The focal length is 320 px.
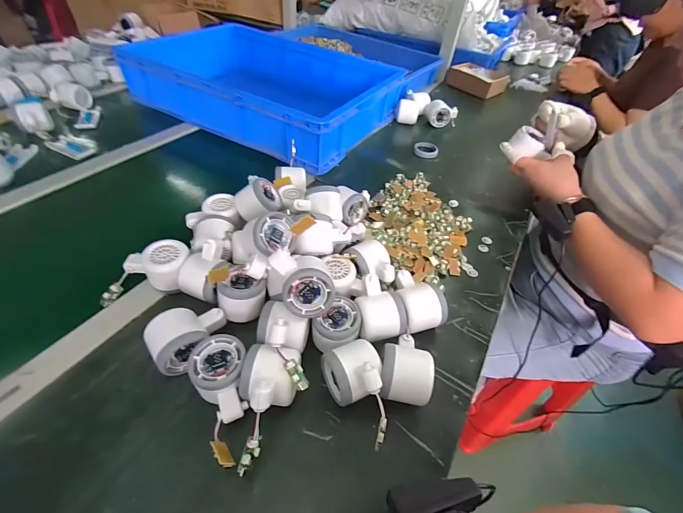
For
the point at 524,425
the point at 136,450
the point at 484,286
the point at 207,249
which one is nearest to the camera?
the point at 136,450

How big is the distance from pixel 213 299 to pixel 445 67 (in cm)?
109.3

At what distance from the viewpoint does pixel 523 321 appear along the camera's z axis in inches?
25.38

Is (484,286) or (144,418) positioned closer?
(144,418)

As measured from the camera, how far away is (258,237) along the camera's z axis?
1.253 feet

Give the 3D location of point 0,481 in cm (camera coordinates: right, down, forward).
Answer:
(-31.8, 21.0, 29.9)

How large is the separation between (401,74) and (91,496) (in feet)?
3.028

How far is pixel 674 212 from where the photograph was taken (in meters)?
0.440

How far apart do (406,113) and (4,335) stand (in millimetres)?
933

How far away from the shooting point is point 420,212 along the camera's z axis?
1.926ft

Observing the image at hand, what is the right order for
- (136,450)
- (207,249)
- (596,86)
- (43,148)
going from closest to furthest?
1. (136,450)
2. (207,249)
3. (43,148)
4. (596,86)

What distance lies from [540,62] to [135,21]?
60.47 inches

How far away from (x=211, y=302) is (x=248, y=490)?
0.684 feet

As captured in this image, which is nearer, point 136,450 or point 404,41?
point 136,450

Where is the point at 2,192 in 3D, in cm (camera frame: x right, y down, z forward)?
(-59.3, -11.2, 56.1)

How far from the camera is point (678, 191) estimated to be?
439 mm

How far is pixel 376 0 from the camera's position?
116.9 centimetres

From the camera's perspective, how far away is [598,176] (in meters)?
0.538

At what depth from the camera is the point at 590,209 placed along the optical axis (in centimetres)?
51.7

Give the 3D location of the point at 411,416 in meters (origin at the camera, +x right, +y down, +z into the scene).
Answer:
(0.080, 0.181, 0.364)

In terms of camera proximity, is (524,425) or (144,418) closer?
(144,418)

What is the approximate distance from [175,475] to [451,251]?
460 millimetres

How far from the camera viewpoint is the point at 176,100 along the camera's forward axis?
0.756 m
